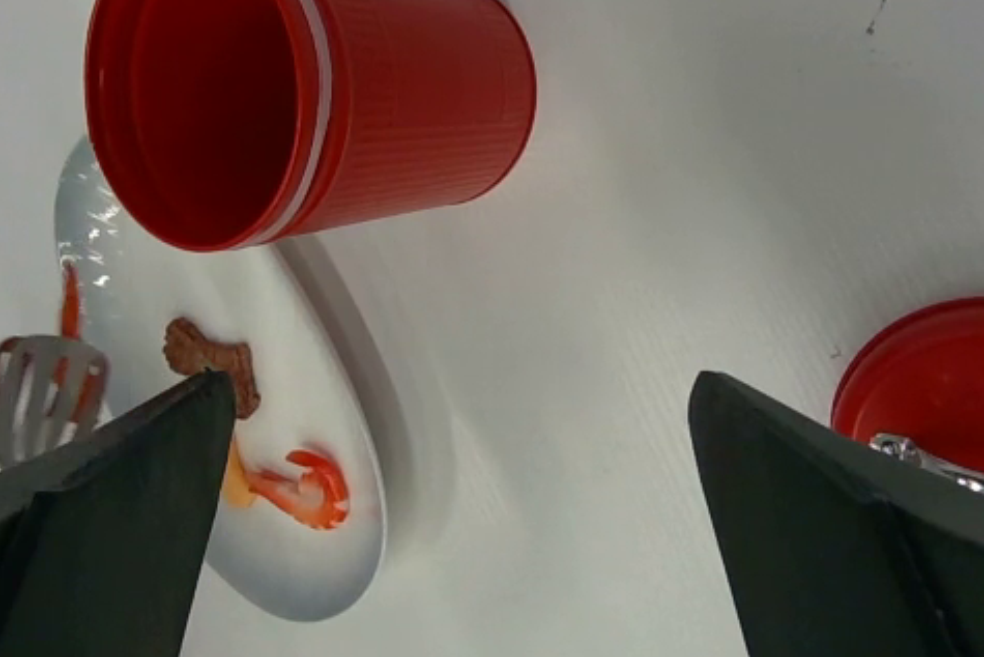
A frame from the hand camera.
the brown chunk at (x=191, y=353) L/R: Left.
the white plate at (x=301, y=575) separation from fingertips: 370 millimetres.
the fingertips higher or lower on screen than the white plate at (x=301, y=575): Higher.
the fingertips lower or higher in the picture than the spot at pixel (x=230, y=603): Higher.
